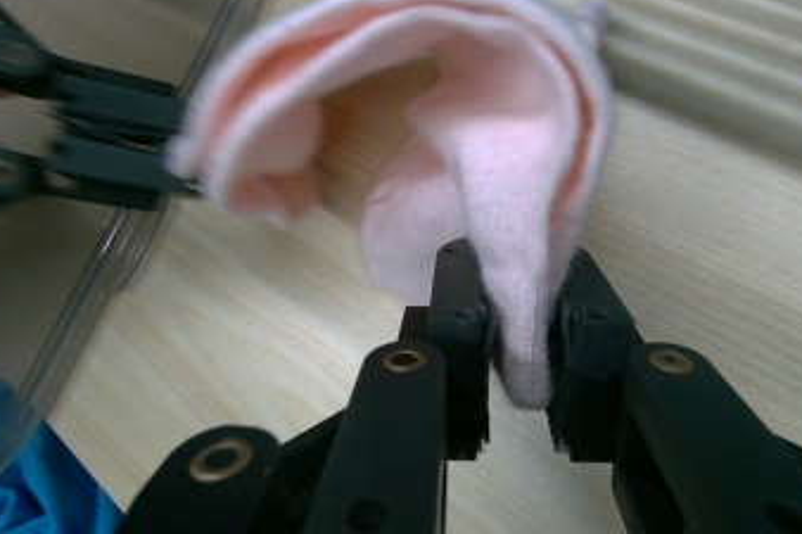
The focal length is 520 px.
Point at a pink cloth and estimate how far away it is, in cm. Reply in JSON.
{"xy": [492, 174], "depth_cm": 9.2}
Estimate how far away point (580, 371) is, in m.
0.07
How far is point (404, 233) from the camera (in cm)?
12.6
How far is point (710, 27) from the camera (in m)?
0.13
